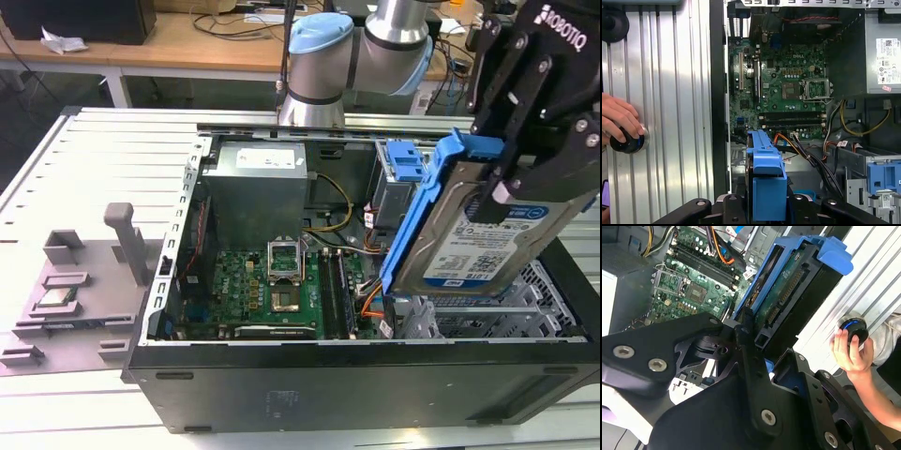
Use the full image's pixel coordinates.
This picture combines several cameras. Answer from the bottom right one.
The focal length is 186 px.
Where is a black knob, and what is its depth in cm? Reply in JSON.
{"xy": [853, 330], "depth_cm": 43.0}
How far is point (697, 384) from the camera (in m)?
0.37
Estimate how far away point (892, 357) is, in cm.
73.3
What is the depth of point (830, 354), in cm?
52.8
